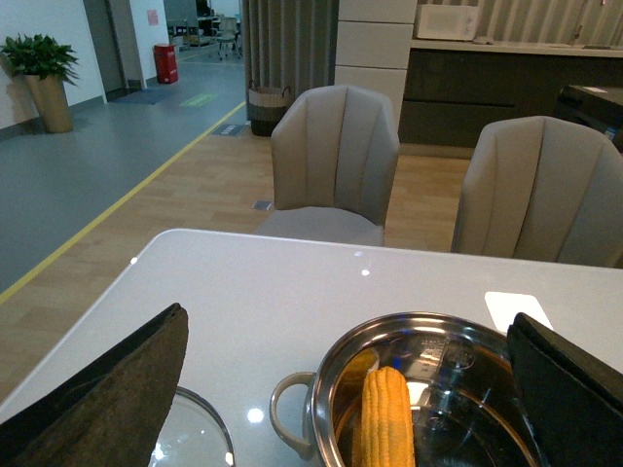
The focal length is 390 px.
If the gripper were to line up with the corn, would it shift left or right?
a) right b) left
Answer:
a) right
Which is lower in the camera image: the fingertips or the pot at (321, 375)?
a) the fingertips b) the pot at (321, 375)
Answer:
b) the pot at (321, 375)
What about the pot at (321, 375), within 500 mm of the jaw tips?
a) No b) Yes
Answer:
b) Yes
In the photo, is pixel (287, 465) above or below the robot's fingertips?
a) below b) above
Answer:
a) below
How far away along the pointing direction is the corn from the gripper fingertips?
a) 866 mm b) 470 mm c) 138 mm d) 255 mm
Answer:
c) 138 mm
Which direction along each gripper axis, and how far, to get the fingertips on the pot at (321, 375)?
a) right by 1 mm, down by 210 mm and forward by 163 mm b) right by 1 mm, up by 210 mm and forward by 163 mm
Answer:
a) right by 1 mm, down by 210 mm and forward by 163 mm
